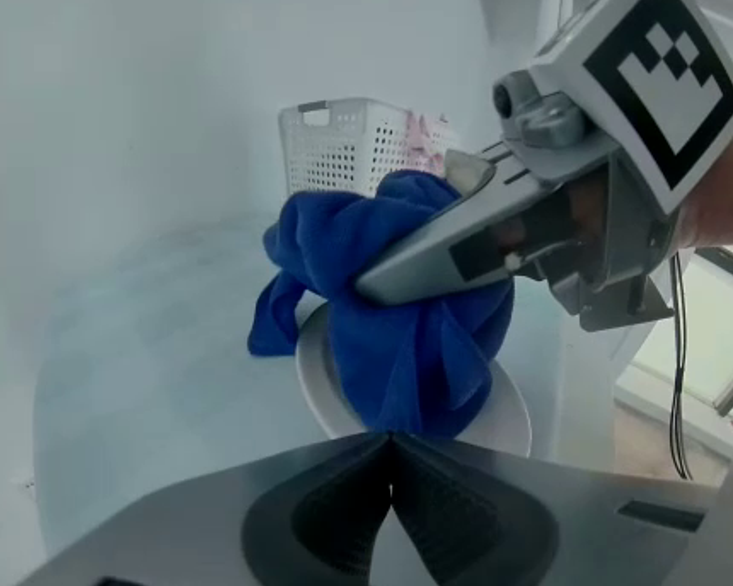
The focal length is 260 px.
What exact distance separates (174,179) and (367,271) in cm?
46.5

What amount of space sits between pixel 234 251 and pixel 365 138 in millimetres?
258

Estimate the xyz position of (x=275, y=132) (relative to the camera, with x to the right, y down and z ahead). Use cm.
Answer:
(-19.2, -33.5, 48.0)

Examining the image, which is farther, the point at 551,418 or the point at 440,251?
the point at 551,418

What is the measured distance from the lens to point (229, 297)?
25.2 cm

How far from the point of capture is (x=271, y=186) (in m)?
0.529

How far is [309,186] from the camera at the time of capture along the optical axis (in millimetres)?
505

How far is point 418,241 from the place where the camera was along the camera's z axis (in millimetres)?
108

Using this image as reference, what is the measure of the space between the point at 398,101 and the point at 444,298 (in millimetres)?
811

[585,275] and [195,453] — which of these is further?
[195,453]

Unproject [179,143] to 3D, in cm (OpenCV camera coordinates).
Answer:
(-32.3, -25.7, 36.3)

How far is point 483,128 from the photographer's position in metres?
1.130

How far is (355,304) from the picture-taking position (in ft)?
0.426

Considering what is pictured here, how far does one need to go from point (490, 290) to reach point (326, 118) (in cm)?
43.7

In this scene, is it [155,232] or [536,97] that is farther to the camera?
[155,232]

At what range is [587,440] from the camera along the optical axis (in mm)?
144

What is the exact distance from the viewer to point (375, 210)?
121mm

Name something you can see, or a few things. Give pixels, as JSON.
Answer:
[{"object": "plate", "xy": [316, 384]}]
